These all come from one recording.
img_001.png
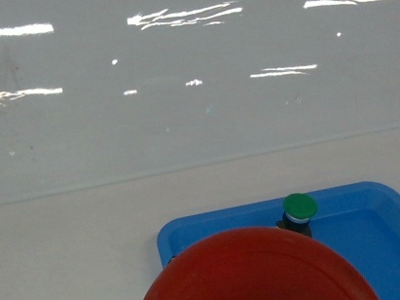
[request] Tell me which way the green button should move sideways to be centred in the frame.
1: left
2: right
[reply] 1: left
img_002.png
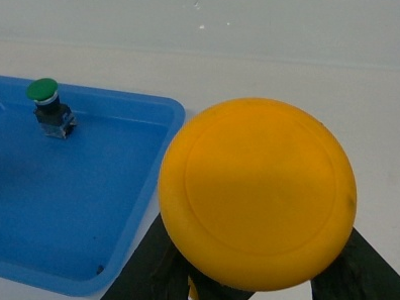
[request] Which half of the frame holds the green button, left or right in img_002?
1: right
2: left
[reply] 2: left
